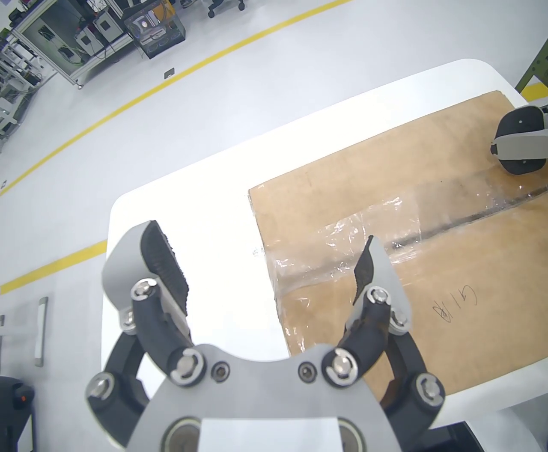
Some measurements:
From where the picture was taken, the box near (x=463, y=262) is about 16.5 cm away.
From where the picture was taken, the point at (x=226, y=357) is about 6.2 cm away.
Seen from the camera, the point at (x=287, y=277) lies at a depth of 20.4 cm.
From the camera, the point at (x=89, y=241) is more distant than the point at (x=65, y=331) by 20.4 cm.
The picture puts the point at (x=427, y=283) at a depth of 16.8 cm.
